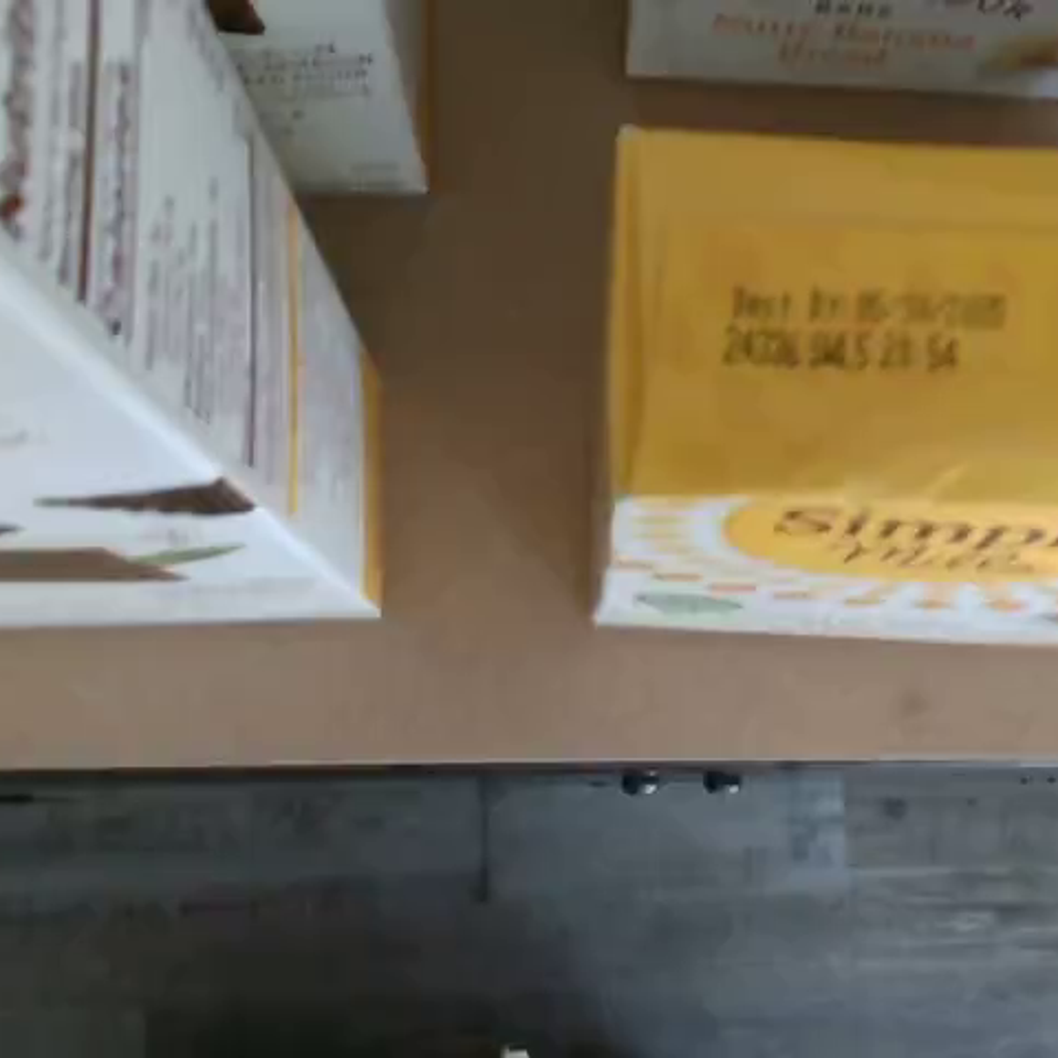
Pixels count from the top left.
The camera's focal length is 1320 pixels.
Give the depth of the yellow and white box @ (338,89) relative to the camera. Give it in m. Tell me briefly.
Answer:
It's roughly 0.248 m from the lens.
